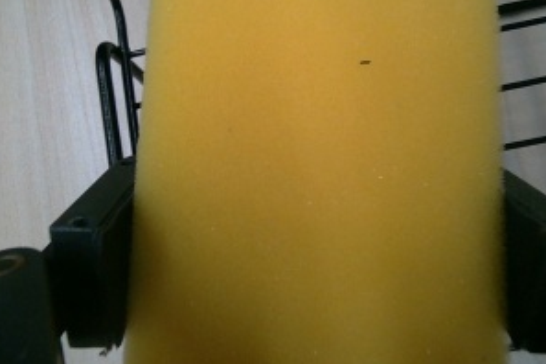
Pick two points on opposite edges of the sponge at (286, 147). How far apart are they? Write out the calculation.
True span ≈ 6.6 cm
Edges: (138, 147), (500, 147)
Span in pixels = 500 - 138 = 362 px
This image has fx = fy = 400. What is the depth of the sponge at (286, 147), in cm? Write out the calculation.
Distance from the camera = focal length · true span / span in pixels = 400 · 6.6 / 362 = 7.3 cm
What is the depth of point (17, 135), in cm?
16.4
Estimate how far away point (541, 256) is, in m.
0.06
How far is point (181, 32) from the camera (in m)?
0.07
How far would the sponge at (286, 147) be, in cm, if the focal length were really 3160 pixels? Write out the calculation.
Distance from the camera = focal length · true span / span in pixels = 3160 · 6.6 / 362 = 57.6 cm
